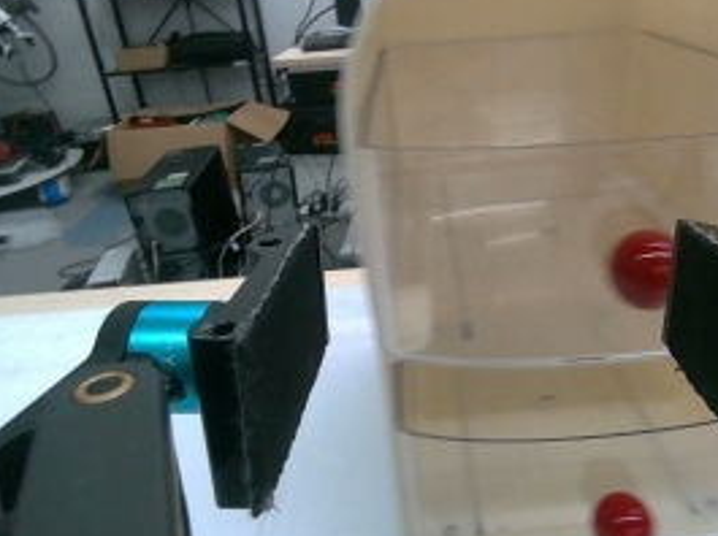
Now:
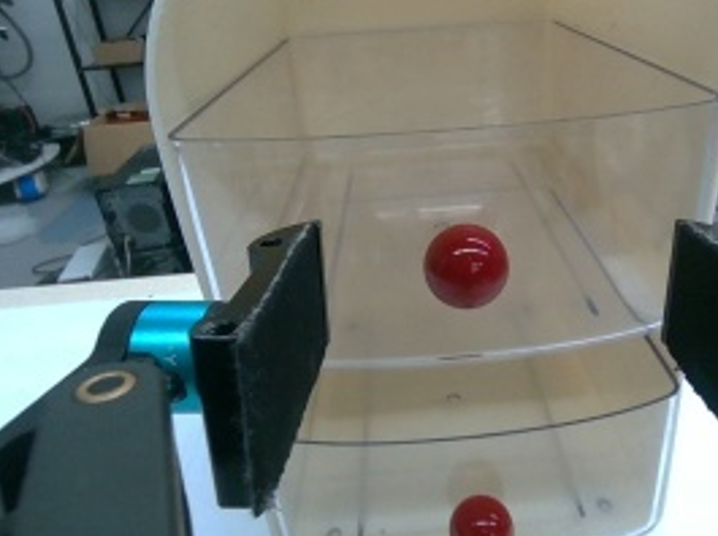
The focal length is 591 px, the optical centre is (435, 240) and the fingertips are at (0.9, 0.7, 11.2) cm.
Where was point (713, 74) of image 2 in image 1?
out of view
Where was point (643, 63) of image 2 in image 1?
out of view
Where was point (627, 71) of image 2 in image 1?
out of view
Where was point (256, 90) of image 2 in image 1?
[380, 98]
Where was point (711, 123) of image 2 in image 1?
out of view
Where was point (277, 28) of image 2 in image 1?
[378, 37]
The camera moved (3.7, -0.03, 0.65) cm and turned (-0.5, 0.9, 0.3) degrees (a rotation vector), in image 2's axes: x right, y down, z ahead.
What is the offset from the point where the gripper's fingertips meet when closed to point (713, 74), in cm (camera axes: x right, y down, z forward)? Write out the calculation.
Match in image 1: out of view, so can't triangulate
Estimated depth ≈ 13.5 cm
Right of the camera = (x - centre x) · depth / focal length = (713 - 435) · 13.5 / 591 = 6.4 cm
Down from the camera = (y - centre y) · depth / focal length = (74 - 240) · 13.5 / 591 = -3.8 cm
Offset = (right, down, depth) - fingertips = (6.4, -3.8, 13.5) - (0.9, 0.7, 11.2) = (5.5, -4.5, 2.3) cm
Would the fingertips close on that exact spot? no
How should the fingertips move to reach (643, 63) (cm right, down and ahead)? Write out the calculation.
Match in image 1: out of view, so can't triangulate
Estimated depth ≈ 17.1 cm
Right of the camera = (x - centre x) · depth / focal length = (643 - 435) · 17.1 / 591 = 6.0 cm
Down from the camera = (y - centre y) · depth / focal length = (63 - 240) · 17.1 / 591 = -5.1 cm
Offset = (right, down, depth) - fingertips = (6.0, -5.1, 17.1) - (0.9, 0.7, 11.2) = (5.1, -5.8, 5.9) cm
Would the fingertips close on that exact spot? no
